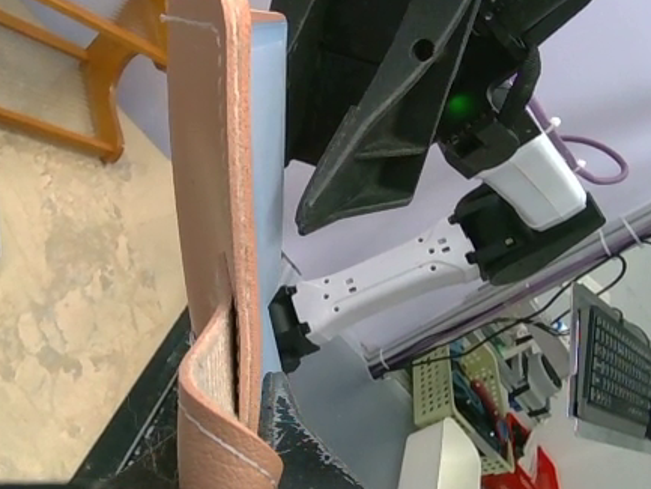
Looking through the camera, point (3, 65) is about 28 inches away.
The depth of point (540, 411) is 60 inches.
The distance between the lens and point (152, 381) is 25 inches.
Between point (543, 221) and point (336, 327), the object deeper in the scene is point (336, 327).
